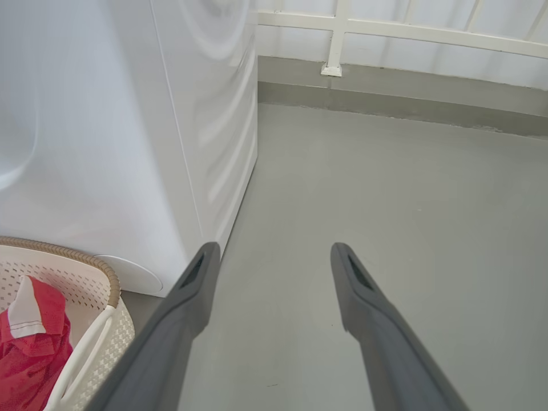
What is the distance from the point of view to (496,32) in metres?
0.852

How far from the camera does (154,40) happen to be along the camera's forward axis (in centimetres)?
19.7

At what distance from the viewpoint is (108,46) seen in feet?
0.528

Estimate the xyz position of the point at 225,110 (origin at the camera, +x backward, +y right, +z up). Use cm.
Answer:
(-39.0, -6.8, 13.4)

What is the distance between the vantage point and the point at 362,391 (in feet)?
1.244

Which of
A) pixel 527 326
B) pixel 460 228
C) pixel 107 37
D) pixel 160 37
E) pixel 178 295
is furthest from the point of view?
pixel 460 228

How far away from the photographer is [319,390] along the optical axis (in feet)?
1.233

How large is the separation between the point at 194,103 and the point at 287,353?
0.359 meters

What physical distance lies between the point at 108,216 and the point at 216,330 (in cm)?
24.1

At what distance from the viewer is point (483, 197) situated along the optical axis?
0.665 m

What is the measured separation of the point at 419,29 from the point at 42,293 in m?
1.088

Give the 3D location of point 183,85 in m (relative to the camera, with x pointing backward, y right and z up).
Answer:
(-0.253, -0.084, 0.111)

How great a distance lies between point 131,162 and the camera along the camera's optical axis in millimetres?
227

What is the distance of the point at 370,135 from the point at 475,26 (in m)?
0.479

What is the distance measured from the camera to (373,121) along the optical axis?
0.883 metres

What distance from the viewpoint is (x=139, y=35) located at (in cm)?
18.0

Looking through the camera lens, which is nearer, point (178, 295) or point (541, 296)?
point (178, 295)

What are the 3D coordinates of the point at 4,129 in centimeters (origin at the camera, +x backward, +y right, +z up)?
(-24.8, -25.6, 7.2)

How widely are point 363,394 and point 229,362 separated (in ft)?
0.618

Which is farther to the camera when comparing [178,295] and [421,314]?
[421,314]

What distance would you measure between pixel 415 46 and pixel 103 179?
1103mm

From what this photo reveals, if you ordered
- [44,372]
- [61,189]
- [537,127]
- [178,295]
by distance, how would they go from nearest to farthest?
1. [178,295]
2. [61,189]
3. [44,372]
4. [537,127]

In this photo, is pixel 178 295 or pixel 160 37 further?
pixel 160 37
